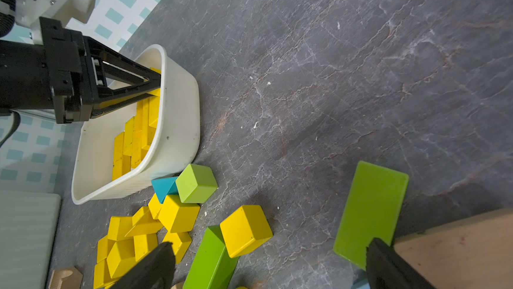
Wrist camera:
Are your fingers closer to the yellow cube at (x=181, y=240) or the yellow block at (x=246, y=229)? The yellow block
On which side, left or right, of the fingers is the green block at (x=379, y=184)? Right
In the wrist-mounted camera's picture, how far above or below the tool's aim does the green block at (x=379, y=184) appear? Up: 1.3 cm
Still short of the green block at (x=379, y=184) after the jaws advance 2 cm straight ahead? Write 1 for yes and 0 for no. 1
